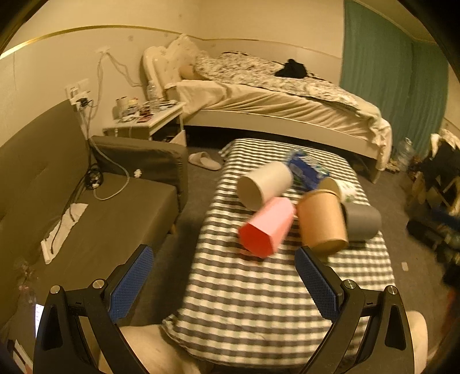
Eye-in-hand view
I'm wondering whether the pink cup at pixel (x=269, y=227) is less wide than 1.2 in. Write 1 for yes and 0 for no.
0
How far into the scene is the pink cup at pixel (x=269, y=227), counting from the camera, in inches?
around 9.3 in
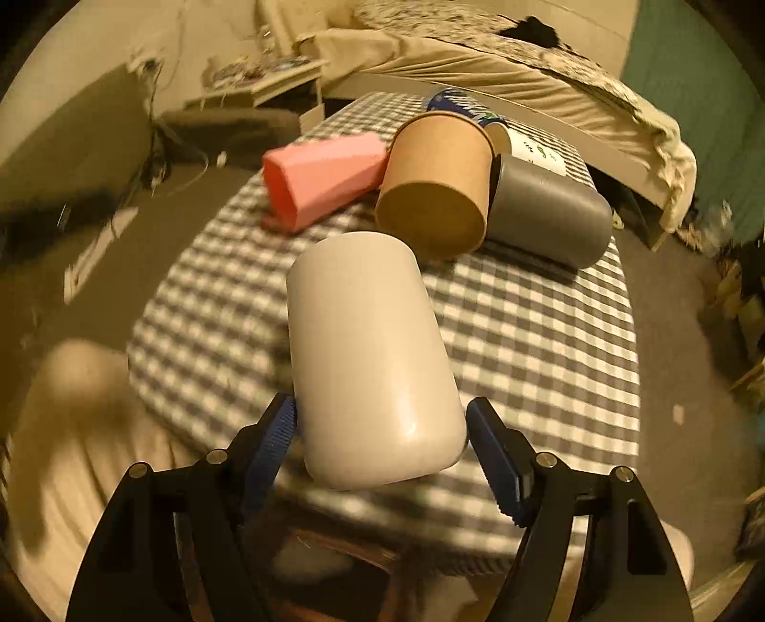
I'm wondering whether the white cup at pixel (x=367, y=359) is less wide than 5 in. Write 1 for yes and 0 for no.
1
How far into the scene is the checked table at pixel (x=536, y=345), counting from the camera, in inches?
around 7.0 in
